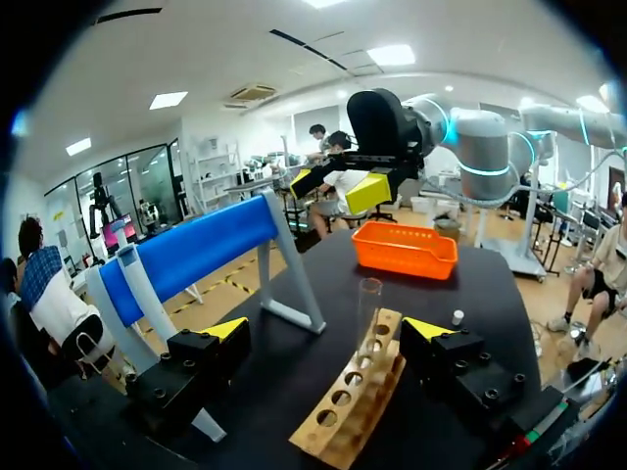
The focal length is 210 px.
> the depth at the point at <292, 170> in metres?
It's roughly 2.34 m from the lens.
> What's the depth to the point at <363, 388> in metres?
Around 0.19 m.
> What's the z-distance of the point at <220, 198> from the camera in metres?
It's about 4.20 m away.
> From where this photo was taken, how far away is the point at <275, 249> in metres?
Maybe 2.60 m.
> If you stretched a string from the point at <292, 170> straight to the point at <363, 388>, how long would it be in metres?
Estimated: 2.42 m.
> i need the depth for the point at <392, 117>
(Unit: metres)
Its depth is about 0.19 m.
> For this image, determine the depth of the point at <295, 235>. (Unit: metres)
The depth is 2.71 m.
